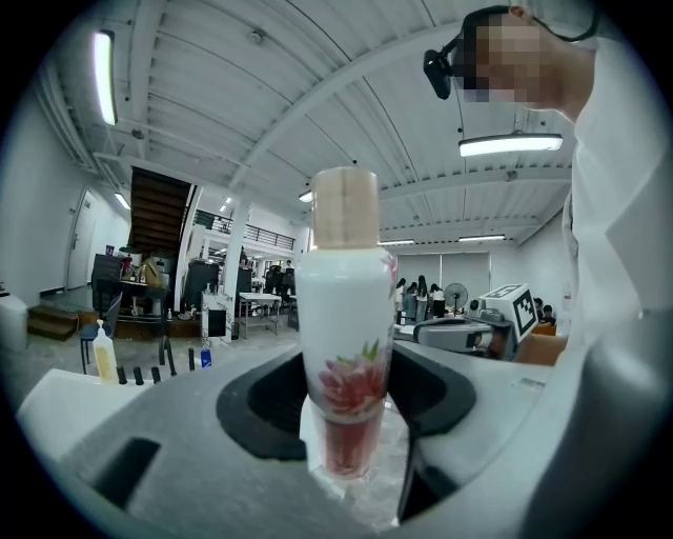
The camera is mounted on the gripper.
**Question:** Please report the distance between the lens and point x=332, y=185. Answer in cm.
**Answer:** 6

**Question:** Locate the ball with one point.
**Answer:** not found

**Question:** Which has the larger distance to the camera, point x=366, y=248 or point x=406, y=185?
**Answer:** point x=406, y=185

